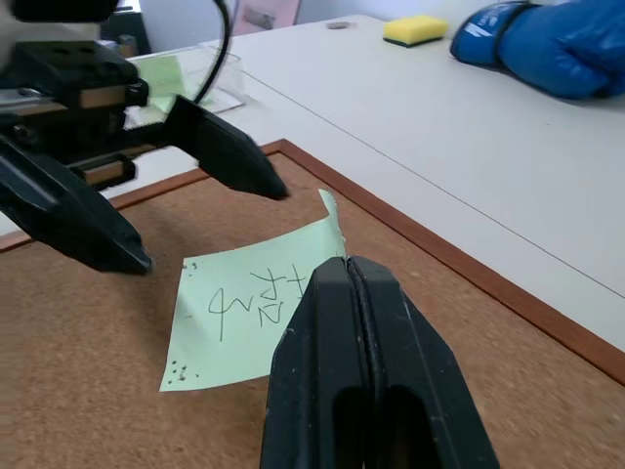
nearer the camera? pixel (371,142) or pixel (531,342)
pixel (531,342)

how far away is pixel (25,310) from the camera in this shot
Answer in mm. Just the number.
219

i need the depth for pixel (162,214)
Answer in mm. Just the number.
287

